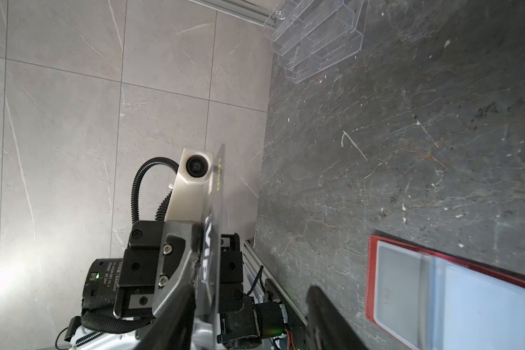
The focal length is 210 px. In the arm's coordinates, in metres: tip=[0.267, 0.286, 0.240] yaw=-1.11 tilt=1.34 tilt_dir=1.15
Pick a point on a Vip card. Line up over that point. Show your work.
Vip card: at (212, 246)
Going straight down, the gripper lands at: (519, 280)
Gap right in the image ≈ -0.010 m
Gap up in the image ≈ 0.020 m
Image right, in the arm's axes = (cos(yaw), sin(yaw)) = (cos(-1.11), sin(-1.11)) = (0.445, -0.896)
Image up, in the arm's axes = (-sin(yaw), cos(yaw)) = (0.896, 0.445)
Move = gap right * image right + gap up * image up = -0.010 * (0.445, -0.896) + 0.020 * (0.896, 0.445) = (0.013, 0.018) m
Goal = tip + move = (0.267, 0.286) + (0.013, 0.018) = (0.280, 0.304) m
Length of the move = sqrt(0.013^2 + 0.018^2) = 0.022 m
Lined up before the move (within 0.02 m)? 0.022 >= 0.02, so no
